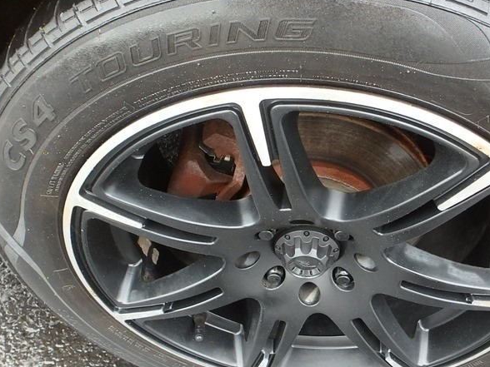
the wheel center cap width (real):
6 cm
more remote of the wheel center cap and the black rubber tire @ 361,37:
The wheel center cap
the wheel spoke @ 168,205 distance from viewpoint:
81 cm
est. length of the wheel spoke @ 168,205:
16 cm
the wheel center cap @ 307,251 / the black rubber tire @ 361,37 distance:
23 cm
